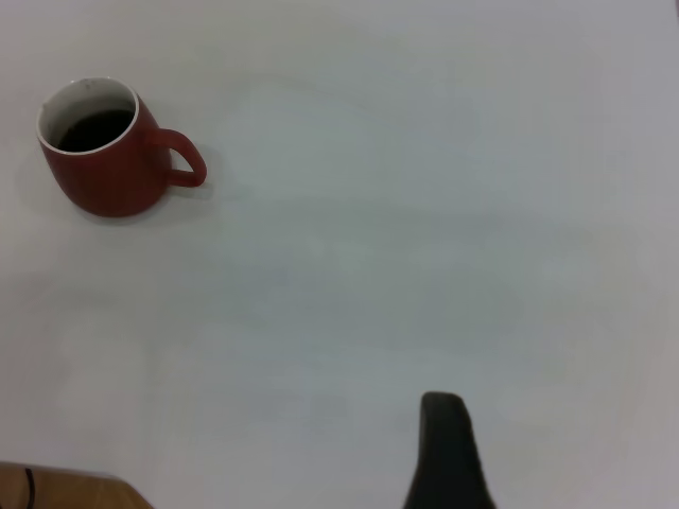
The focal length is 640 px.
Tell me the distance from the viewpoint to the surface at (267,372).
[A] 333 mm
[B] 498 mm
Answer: [B]
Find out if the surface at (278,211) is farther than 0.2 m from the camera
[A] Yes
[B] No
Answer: [A]
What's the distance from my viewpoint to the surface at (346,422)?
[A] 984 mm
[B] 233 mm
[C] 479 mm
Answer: [C]
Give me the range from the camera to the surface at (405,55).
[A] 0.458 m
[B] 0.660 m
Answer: [B]
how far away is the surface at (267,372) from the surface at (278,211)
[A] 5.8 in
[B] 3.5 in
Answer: [A]
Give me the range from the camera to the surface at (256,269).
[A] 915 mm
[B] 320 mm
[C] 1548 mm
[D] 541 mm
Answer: [D]
